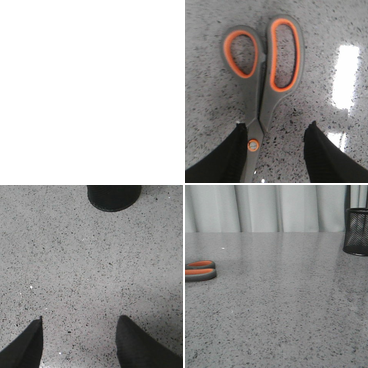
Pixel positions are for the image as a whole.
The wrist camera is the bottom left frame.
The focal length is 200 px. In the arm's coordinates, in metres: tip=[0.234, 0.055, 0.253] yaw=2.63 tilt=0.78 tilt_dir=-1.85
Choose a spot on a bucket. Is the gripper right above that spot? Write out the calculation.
Bucket: pixel (114, 197)
Spot straight below the gripper: (107, 347)
Error right in the image ≈ 0.030 m
Error up in the image ≈ 0.197 m
Image right, in the arm's axes = (cos(yaw), sin(yaw)) = (cos(2.63), sin(2.63)) = (-0.872, 0.490)
Image up, in the arm's axes = (-sin(yaw), cos(yaw)) = (-0.490, -0.872)
Move = error right × image right + error up × image up = 0.030 × (-0.872, 0.490) + 0.197 × (-0.490, -0.872) = (-0.123, -0.157) m
New position = tip + move = (0.234, 0.055) + (-0.123, -0.157) = (0.111, -0.102) m
Length of the move = √((-0.123)² + (-0.157)²) = 0.199 m
Lined up (within 0.02 m)? 0.199 ≥ 0.02, so no
